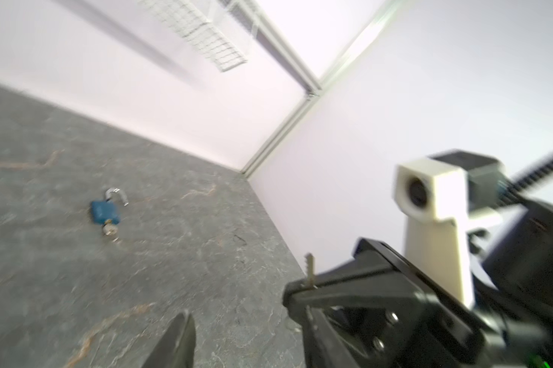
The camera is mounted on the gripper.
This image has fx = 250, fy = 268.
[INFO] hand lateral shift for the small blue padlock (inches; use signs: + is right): -8.3
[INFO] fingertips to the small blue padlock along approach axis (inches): 10.8
